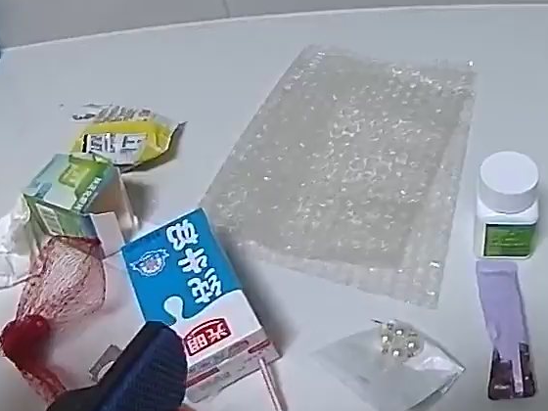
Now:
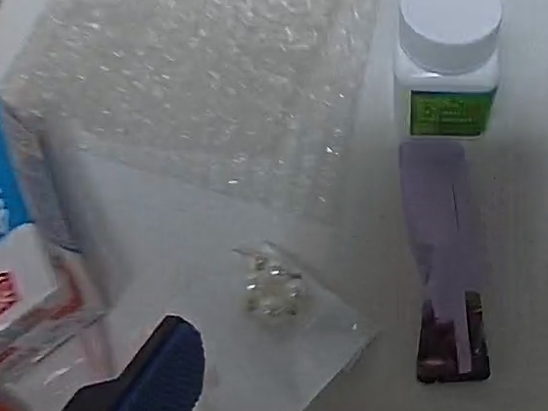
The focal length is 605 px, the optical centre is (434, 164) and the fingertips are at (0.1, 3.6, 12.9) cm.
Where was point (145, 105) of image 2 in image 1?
[306, 232]
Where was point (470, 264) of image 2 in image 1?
[523, 329]
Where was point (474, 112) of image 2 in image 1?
[523, 239]
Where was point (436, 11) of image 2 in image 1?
[499, 174]
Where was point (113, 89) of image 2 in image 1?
[282, 221]
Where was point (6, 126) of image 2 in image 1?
[213, 232]
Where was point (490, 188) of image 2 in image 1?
[537, 286]
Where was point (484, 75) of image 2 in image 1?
[529, 215]
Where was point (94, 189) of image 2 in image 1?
[267, 282]
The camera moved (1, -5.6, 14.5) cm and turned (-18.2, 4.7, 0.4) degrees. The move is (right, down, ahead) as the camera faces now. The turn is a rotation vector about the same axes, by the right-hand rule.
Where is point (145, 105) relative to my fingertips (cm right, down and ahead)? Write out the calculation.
Match in image 1: (306, 232)
Lens distortion: too large to triangulate
Depth by eye ≈ 26.1 cm
Right of the camera ≈ -13.7 cm
Down from the camera ≈ -2.8 cm
Offset = (right, down, depth) − fingertips = (-13.7, -2.8, 26.1) − (0.1, 3.6, 12.9) = (-13.8, -6.4, 13.2) cm
Between the fingers? no
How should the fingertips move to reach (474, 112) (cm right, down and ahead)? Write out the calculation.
Match in image 1: (523, 239)
Lens distortion: small
Corrected for the turn = (523, 239) rotated by (18.2, -4.7, -0.4) degrees = (473, 45)
Parallax in y = 45 − 112 = -67 px
Pixels from centre = 45 − 164 = -119 px
Depth = (focal length × move down − pixels from centre × move ahead) ÷ parallax = (605 × (-5.6) − (-119) × 14.5) ÷ (-67) = (-3388 − (-1725.5)) ÷ (-67) = -1662.5 ÷ (-67) = 24.8 cm
Right of the camera = (x − centre x) × depth ÷ focal length = (474 − 434) × 24.8 ÷ 605 = 1.6 cm
Down from the camera = (y − centre y) × depth ÷ focal length = (112 − 164) × 24.8 ÷ 605 = -2.1 cm
Offset = (right, down, depth) − fingertips = (1.6, -2.1, 24.8) − (0.1, 3.6, 12.9) = (1.5, -5.7, 11.9) cm
Between the fingers? no
